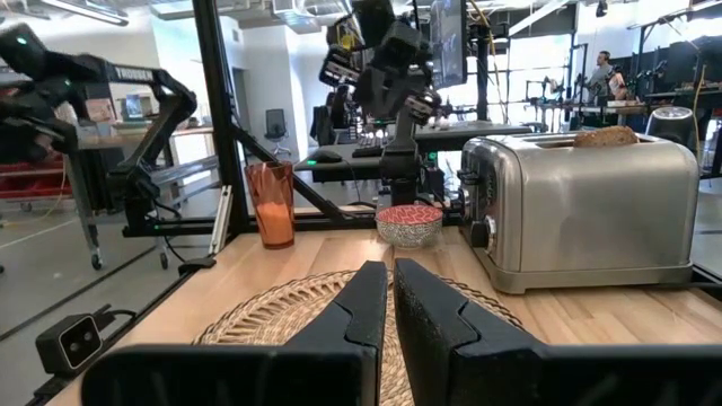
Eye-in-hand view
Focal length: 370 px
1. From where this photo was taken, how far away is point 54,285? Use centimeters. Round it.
254 centimeters
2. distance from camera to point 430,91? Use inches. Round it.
21 inches
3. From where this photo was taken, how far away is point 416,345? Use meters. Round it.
0.08 meters
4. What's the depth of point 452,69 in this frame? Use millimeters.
1275 millimeters
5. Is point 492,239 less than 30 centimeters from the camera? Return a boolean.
false
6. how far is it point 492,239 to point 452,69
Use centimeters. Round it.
95 centimeters
